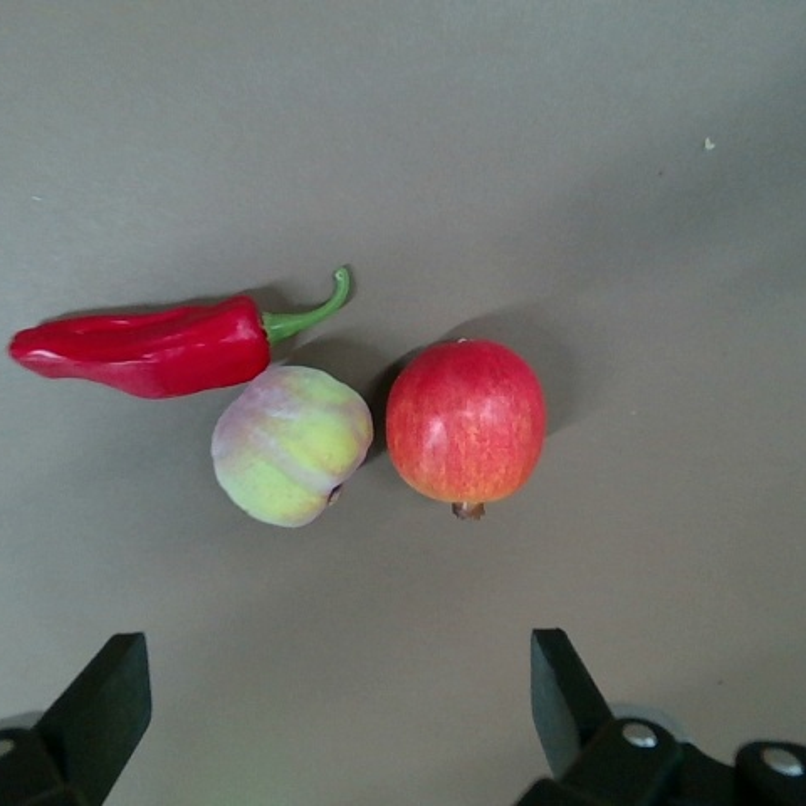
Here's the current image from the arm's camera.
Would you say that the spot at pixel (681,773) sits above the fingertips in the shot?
No.
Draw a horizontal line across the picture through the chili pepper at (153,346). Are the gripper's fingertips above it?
No.
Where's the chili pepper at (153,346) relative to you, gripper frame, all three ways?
Left by 0.096 m / up by 0.071 m / forward by 0.153 m.
